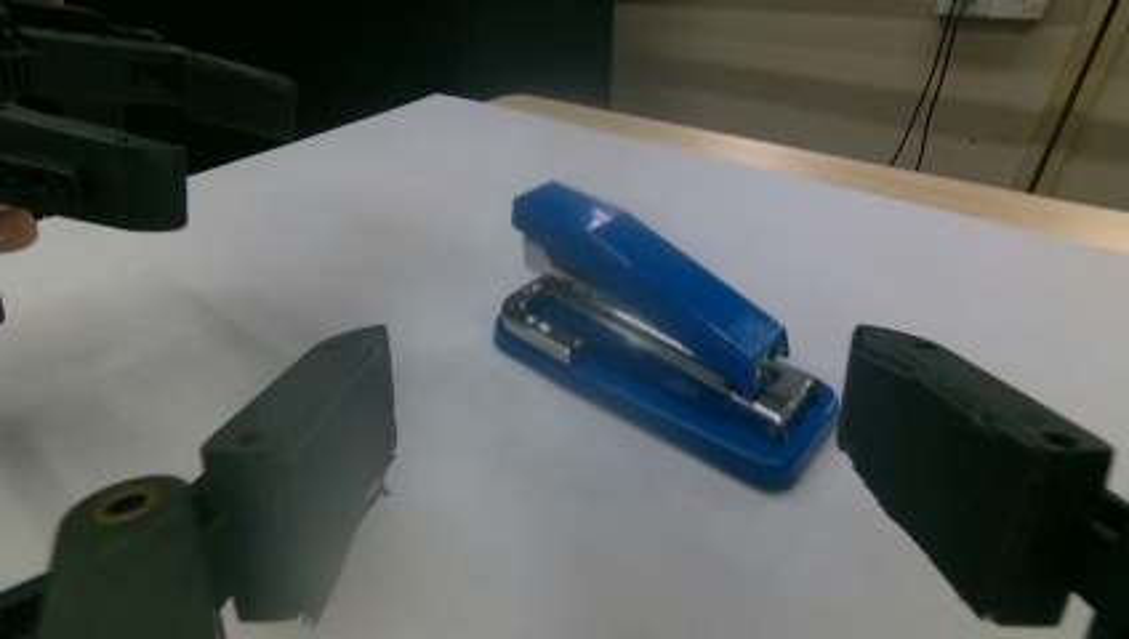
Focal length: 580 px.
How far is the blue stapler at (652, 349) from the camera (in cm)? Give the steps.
Actual size ≈ 5.8 cm
Edge pixels: (620, 411), (698, 266)
Size in pixels = sqrt((698 - 620)^2 + (411 - 266)^2) = 165 px
Depth = focal length * actual size / size in pixels = 580 * 5.8 / 165 = 20.4 cm
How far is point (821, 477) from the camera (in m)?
0.181
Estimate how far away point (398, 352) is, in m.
0.248
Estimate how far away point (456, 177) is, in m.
0.399
